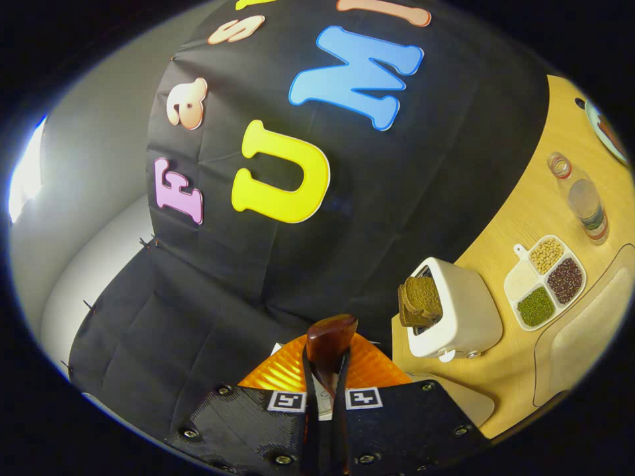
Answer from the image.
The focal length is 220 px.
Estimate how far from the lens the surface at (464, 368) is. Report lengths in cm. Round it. The surface at (464, 368) lies at roughly 31 centimeters from the camera.
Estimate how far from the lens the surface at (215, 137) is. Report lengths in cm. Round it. The surface at (215, 137) lies at roughly 59 centimeters from the camera.
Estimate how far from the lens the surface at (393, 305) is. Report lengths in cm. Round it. The surface at (393, 305) lies at roughly 75 centimeters from the camera.
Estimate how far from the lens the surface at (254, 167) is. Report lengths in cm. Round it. The surface at (254, 167) lies at roughly 62 centimeters from the camera.
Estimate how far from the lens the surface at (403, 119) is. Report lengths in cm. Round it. The surface at (403, 119) lies at roughly 43 centimeters from the camera.
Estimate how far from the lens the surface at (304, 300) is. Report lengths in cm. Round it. The surface at (304, 300) lies at roughly 83 centimeters from the camera.
